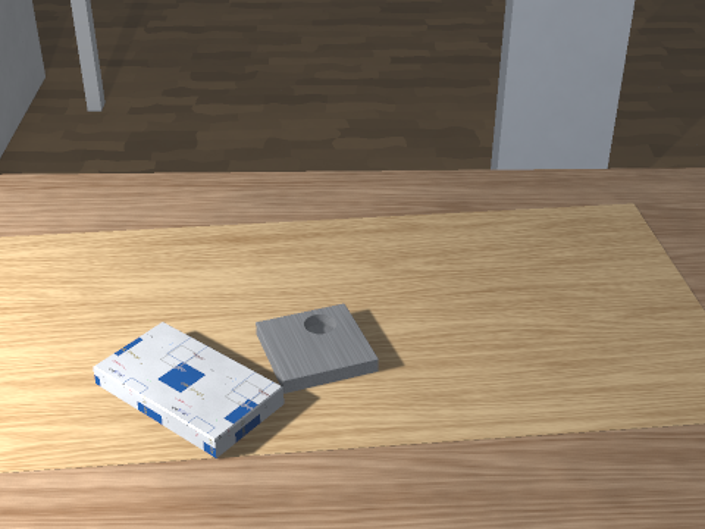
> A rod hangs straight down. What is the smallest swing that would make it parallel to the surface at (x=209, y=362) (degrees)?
Approximately 90°
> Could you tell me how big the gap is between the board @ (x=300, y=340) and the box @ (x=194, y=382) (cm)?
Approximately 0.8 centimeters
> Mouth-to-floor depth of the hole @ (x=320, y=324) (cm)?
Approximately 0.8 centimeters
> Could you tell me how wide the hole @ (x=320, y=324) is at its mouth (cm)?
Approximately 2.1 centimeters
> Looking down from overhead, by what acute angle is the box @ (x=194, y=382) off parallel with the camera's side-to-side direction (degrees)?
Approximately 38°
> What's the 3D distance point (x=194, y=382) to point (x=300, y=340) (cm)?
Approximately 7.6 centimeters
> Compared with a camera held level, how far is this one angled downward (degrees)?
Approximately 34°
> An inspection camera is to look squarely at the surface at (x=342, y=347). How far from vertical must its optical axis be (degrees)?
Approximately 0°
